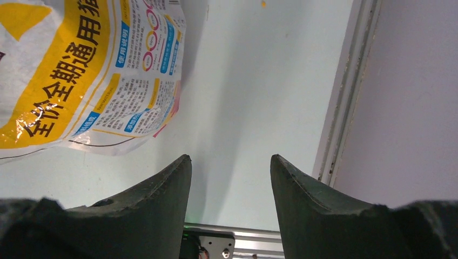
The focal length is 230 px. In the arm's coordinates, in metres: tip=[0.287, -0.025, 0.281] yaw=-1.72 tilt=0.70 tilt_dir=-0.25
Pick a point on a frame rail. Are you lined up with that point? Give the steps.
Frame rail: pixel (345, 91)
Where the gripper would land if lowered vertically: (219, 110)
Error right in the image ≈ 0.249 m
Error up in the image ≈ 0.029 m
Image right, in the arm's axes = (cos(yaw), sin(yaw)) = (cos(-1.72), sin(-1.72)) = (-0.149, -0.989)
Image up, in the arm's axes = (-sin(yaw), cos(yaw)) = (0.989, -0.149)
Move = error right * image right + error up * image up = 0.249 * (-0.149, -0.989) + 0.029 * (0.989, -0.149) = (-0.008, -0.251) m
New position = tip + move = (0.287, -0.025) + (-0.008, -0.251) = (0.279, -0.276) m
Length of the move = sqrt((-0.008)^2 + (-0.251)^2) = 0.251 m
Lined up (within 0.02 m)? 0.251 >= 0.02, so no
